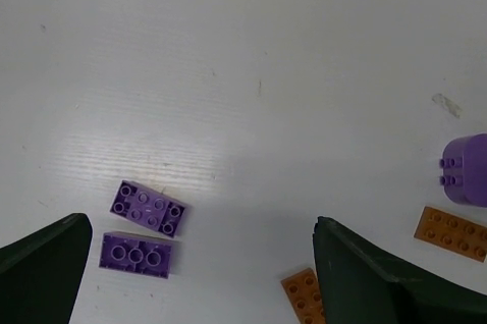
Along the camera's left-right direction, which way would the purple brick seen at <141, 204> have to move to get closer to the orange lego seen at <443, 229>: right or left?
Right
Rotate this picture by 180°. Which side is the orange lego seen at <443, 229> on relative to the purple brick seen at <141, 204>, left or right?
Left
